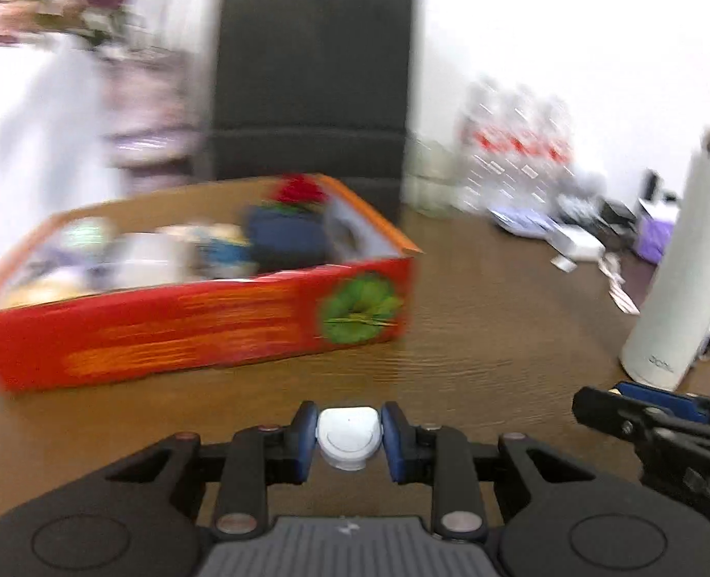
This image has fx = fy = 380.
Estimate the distance between the camera and the small white rounded case near x=348, y=436. -> 0.121m.
What's the depth of the brown table near x=485, y=332 in this frame? -> 0.303m.
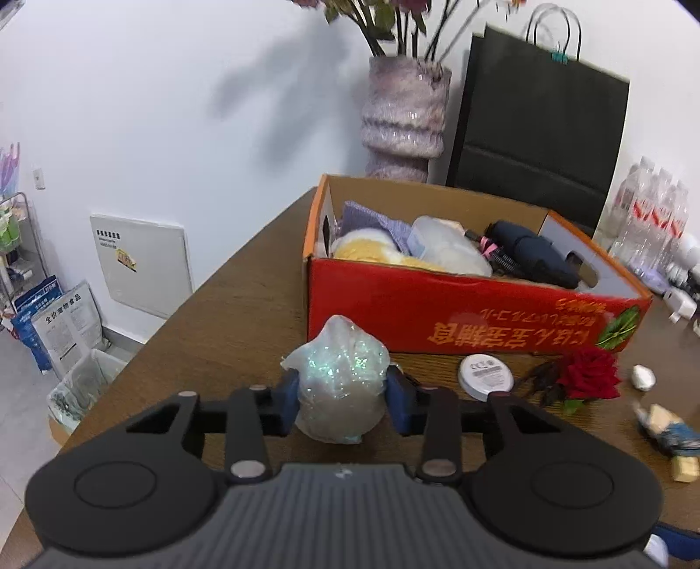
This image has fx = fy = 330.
Estimate the distance between the camera and the point at x=266, y=257. -> 0.336m.
What's the depth of the point at x=526, y=390 in this frame? -> 0.210m.
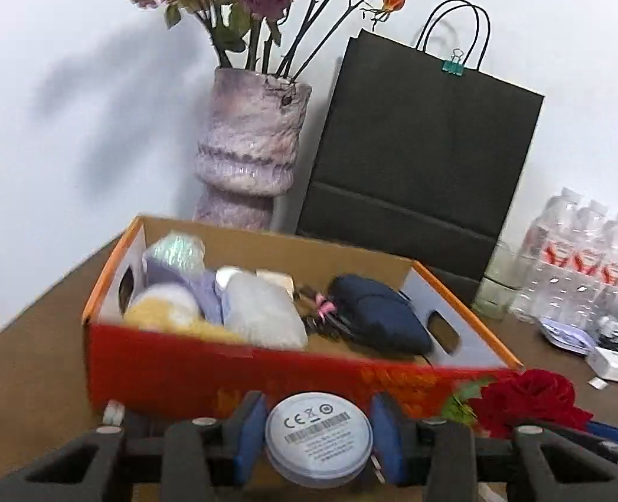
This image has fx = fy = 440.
Estimate the distance between the camera and the black paper bag near x=421, y=157. -> 0.527m.
What's the depth of the navy pouch near x=380, y=312 in this frame? -> 0.418m.
